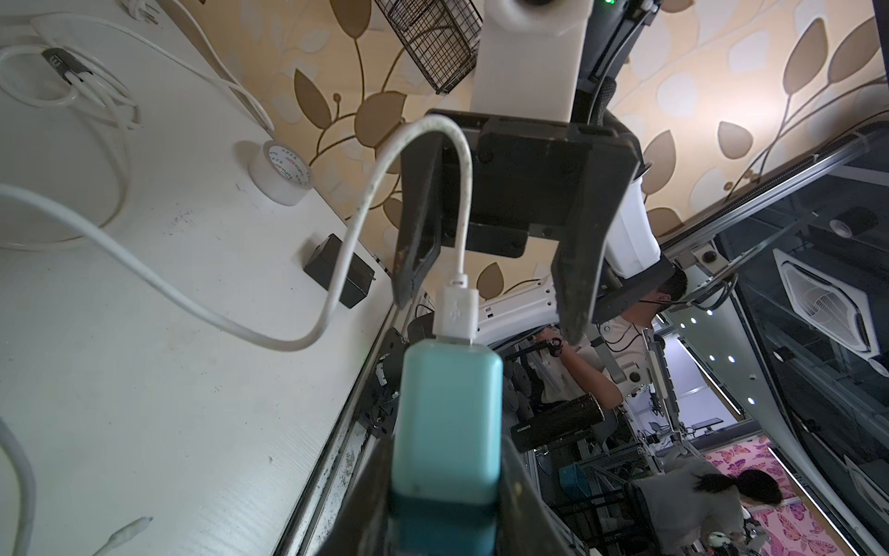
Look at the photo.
Q: how wide the teal charger block @ <446, 456> is? In inches, please. Digits only.
A: 1.1
Q: What distance separates the teal charger block @ <446, 456> from the camera? In inches, please. Digits only.
A: 3.0
Q: Work out how far the black box @ <319, 267> is from the camera's viewpoint. In inches, please. Digits only.
A: 19.6
